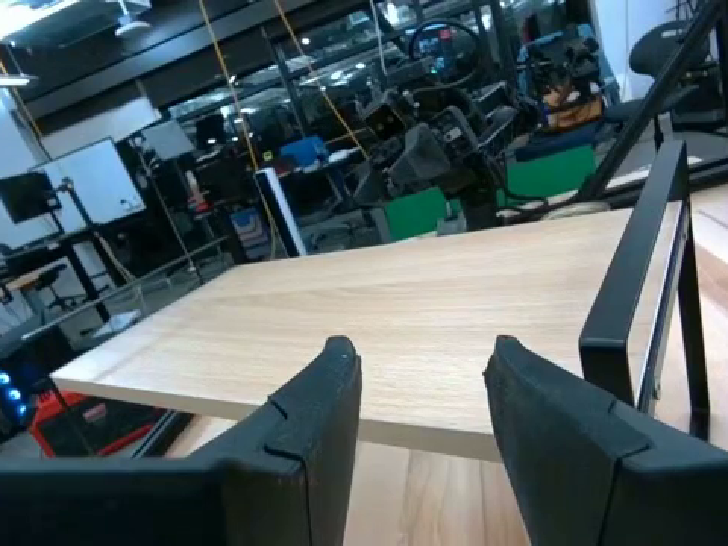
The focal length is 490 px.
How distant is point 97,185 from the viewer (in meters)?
3.037

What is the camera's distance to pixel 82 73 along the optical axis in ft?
13.872

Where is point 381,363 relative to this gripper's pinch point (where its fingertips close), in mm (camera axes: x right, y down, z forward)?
(-3, 31, 169)

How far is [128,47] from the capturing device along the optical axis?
4.130 meters

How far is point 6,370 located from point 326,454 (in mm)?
3850

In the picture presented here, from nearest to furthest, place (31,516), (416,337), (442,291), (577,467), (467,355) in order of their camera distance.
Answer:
(31,516)
(577,467)
(467,355)
(416,337)
(442,291)

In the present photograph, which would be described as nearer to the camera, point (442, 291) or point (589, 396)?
point (589, 396)

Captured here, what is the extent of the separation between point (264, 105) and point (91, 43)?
1.751 m

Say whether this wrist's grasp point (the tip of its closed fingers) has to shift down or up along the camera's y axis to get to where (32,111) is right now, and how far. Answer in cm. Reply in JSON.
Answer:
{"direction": "up", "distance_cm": 143.7}

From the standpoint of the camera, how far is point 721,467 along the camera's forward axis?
41 millimetres

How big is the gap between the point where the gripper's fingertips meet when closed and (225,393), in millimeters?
215

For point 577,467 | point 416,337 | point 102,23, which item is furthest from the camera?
point 102,23

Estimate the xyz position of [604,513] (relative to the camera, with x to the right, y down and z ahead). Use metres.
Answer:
(0.030, 0.030, 0.060)

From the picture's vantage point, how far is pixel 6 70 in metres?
4.152

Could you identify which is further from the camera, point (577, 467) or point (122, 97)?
point (122, 97)

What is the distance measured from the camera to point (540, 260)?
339 millimetres

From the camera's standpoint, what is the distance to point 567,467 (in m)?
0.068

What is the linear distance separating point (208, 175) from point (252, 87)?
3.118 ft

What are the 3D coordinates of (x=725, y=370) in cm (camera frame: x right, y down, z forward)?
(30.6, 8.3, 40.2)

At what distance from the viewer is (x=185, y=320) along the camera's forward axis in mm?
470

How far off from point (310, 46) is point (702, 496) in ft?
12.818

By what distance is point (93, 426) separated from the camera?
237.7cm

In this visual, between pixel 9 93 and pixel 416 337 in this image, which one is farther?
pixel 9 93

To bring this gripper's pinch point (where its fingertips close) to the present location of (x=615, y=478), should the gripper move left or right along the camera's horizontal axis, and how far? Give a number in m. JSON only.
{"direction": "right", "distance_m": 0.017}

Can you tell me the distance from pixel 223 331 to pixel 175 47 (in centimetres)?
437.1

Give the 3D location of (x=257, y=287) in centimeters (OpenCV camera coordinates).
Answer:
(-10.9, 1.5, 50.4)

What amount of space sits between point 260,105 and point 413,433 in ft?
12.522
